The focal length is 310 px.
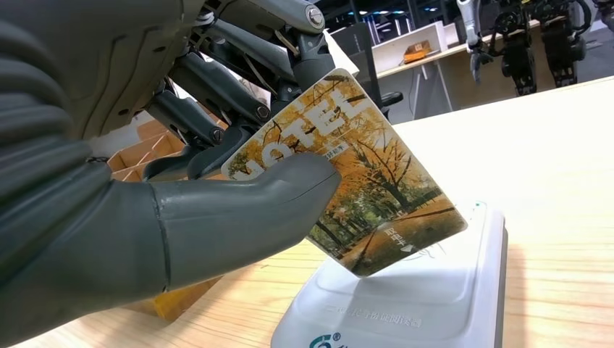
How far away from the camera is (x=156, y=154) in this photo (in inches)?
12.15
